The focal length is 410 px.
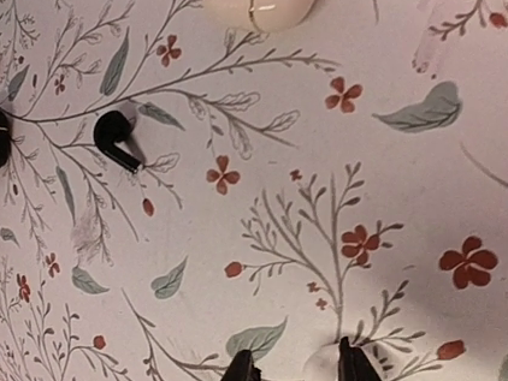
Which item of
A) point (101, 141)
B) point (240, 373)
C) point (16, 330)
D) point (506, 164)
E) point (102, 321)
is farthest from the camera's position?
point (16, 330)

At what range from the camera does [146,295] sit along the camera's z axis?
178 millimetres

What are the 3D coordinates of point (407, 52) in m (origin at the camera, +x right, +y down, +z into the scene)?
(0.049, -0.044, 0.120)

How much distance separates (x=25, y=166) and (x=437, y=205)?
0.232 meters

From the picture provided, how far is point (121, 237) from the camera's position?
7.32 inches

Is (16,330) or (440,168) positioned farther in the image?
(16,330)

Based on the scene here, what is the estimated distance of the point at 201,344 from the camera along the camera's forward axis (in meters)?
0.163

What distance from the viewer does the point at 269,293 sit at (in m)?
0.147

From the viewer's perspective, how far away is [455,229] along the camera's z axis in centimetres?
11.4

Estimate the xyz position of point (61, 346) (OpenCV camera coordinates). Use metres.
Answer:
(-0.117, 0.095, 0.218)

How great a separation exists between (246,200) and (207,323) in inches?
2.14

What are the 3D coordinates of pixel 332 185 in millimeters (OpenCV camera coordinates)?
(26, -1, 134)

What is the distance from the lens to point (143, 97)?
0.178m

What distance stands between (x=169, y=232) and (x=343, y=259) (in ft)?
0.246

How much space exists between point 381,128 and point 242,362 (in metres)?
0.082

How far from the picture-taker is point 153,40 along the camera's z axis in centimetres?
17.6

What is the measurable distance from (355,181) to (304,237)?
0.086ft

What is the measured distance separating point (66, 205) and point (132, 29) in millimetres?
99

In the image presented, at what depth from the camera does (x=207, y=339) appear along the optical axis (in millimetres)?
161

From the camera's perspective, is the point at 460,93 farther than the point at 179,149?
No

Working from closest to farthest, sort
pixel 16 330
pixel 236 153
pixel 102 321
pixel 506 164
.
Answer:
1. pixel 506 164
2. pixel 236 153
3. pixel 102 321
4. pixel 16 330

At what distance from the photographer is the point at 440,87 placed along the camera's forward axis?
0.115m
